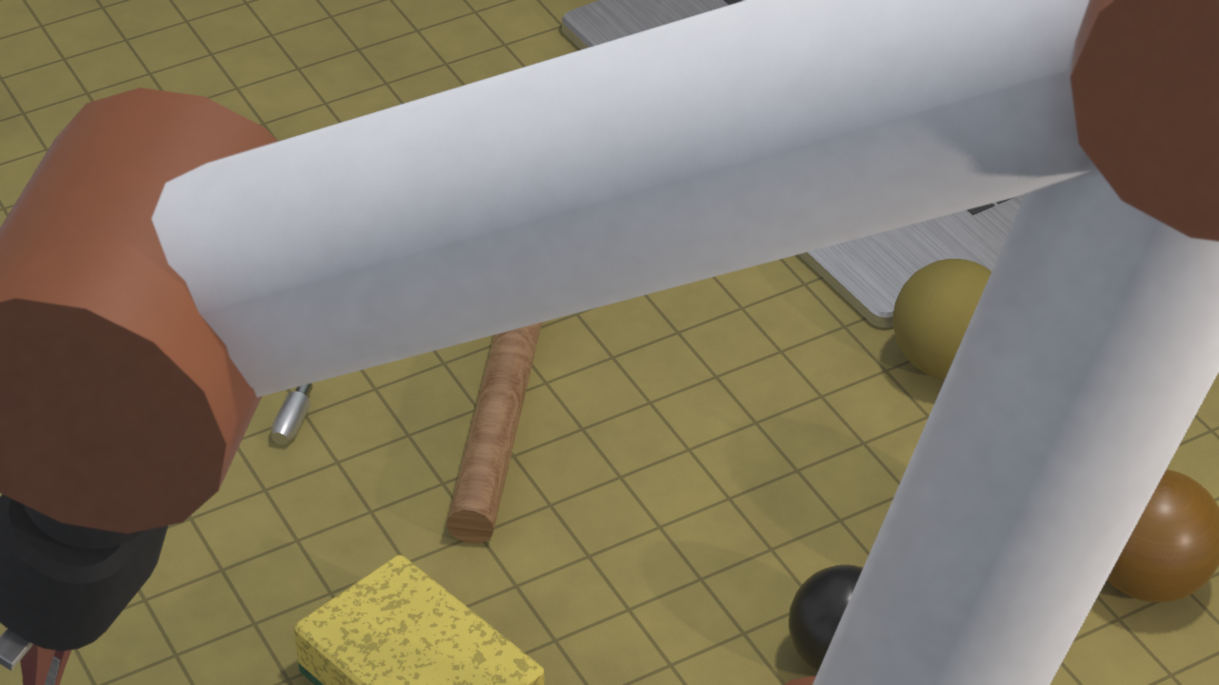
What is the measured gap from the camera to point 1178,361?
801mm

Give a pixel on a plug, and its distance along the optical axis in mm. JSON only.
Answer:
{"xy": [291, 415], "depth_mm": 1392}

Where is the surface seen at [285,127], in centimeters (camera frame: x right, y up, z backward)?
(-20.1, 13.3, -160.3)

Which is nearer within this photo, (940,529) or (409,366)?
(940,529)

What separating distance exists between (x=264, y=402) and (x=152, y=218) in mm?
588

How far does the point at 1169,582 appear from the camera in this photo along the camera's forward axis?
1268mm

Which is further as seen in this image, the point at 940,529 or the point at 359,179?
the point at 940,529

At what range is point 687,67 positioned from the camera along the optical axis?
0.772 meters

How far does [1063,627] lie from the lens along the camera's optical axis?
0.903 meters

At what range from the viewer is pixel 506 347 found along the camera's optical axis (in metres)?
1.413

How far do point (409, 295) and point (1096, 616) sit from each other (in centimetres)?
59.7

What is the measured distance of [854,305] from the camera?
1.469 meters

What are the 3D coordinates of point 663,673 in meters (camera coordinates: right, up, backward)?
(0.027, -0.163, -1.273)

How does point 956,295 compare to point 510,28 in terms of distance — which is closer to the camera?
point 956,295

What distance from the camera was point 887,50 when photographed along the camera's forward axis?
2.448 feet

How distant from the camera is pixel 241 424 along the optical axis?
2.789ft

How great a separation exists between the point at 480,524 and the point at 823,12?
61.2 centimetres

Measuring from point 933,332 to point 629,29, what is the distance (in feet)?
1.216
